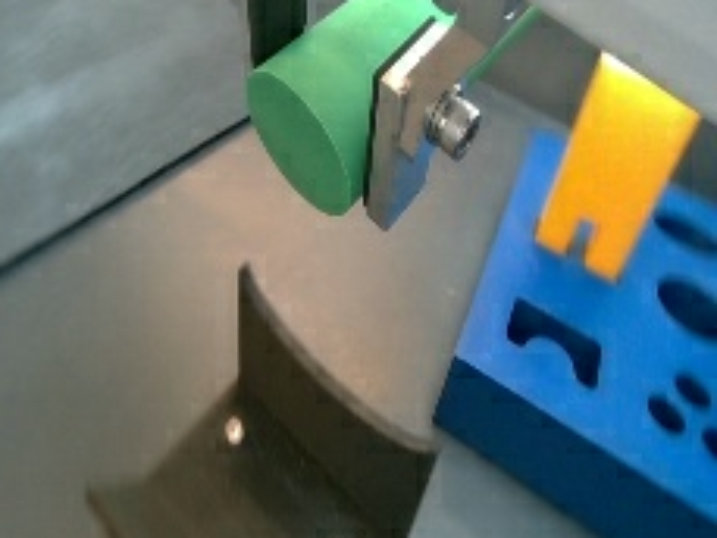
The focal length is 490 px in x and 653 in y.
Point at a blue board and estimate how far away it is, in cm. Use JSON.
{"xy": [599, 395], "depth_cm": 26.4}
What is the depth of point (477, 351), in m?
0.28
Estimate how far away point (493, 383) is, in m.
0.27
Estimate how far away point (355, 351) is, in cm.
33.0
